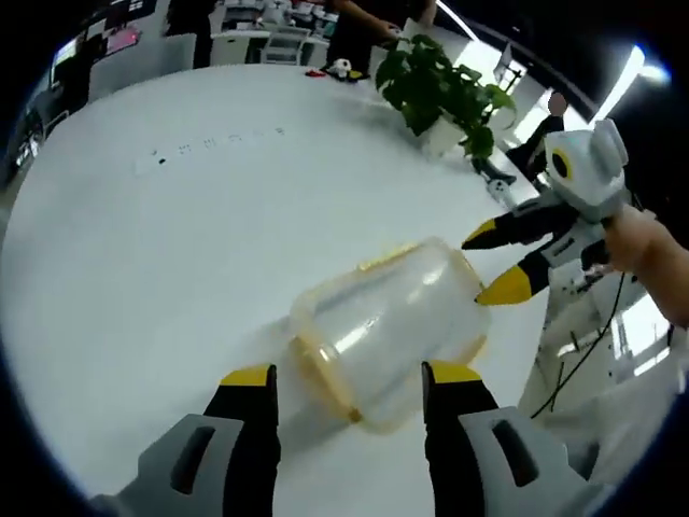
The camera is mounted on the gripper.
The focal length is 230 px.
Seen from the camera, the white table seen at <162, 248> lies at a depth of 17.4 cm.
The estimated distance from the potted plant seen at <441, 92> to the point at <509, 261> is 39.3 cm.
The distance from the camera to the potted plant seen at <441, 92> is 35.4 cm.
